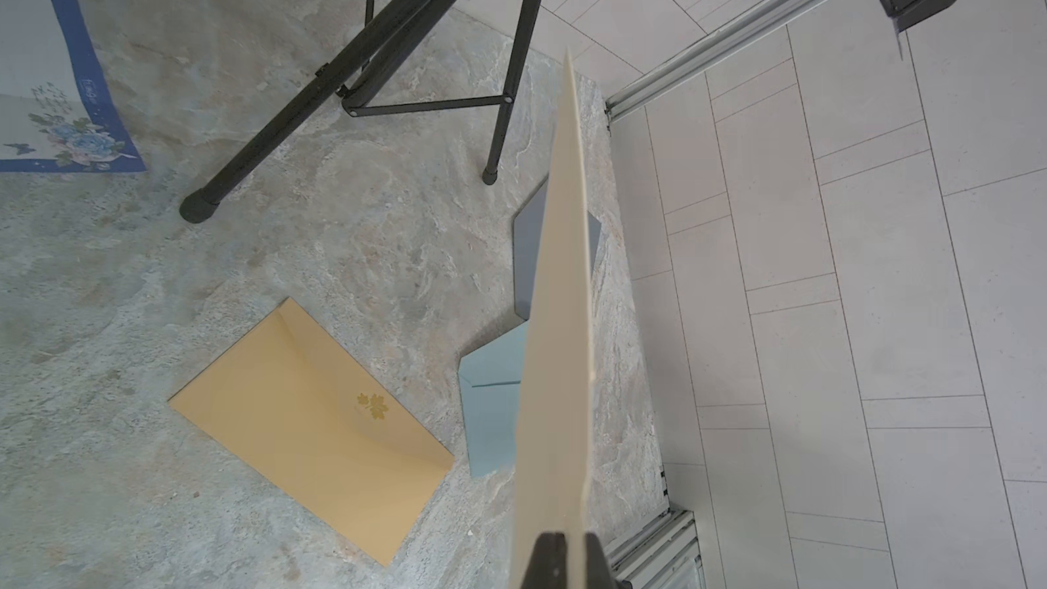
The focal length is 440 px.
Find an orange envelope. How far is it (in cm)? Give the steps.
Location: (290, 404)
Edges: (228, 350), (427, 501)
Size in pixels = √((427 - 228)² + (501 - 350)²) = 250 px
Actual size ≈ 21.7 cm
Distance = focal length · actual size / size in pixels = 440 · 21.7 / 250 = 38.2 cm
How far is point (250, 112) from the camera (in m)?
0.380
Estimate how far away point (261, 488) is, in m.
0.345
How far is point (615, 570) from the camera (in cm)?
63.0
